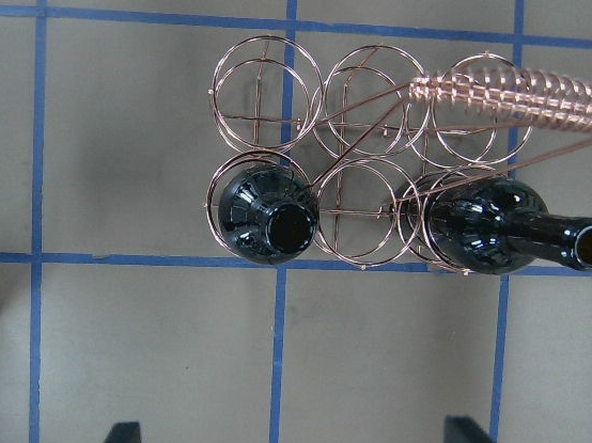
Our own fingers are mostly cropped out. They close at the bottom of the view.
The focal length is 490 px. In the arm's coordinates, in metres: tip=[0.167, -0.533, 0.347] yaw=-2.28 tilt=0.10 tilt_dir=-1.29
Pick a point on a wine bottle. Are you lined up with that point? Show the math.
Wine bottle: pixel (289, 216)
Spot straight below the gripper: (246, 303)
Gap right in the picture ≈ 0.012 m
Gap up in the picture ≈ 0.074 m
Picture right, in the arm's axes = (cos(yaw), sin(yaw)) = (cos(-2.28), sin(-2.28)) = (-0.651, -0.759)
Picture up, in the arm's axes = (-sin(yaw), cos(yaw)) = (0.759, -0.651)
Move = gap right × picture right + gap up × picture up = 0.012 × (-0.651, -0.759) + 0.074 × (0.759, -0.651) = (0.048, -0.057) m
New position = tip + move = (0.167, -0.533) + (0.048, -0.057) = (0.215, -0.590) m
Length of the move = √(0.048² + (-0.057)²) = 0.075 m
Lined up (within 0.02 m)? 0.075 ≥ 0.02, so no
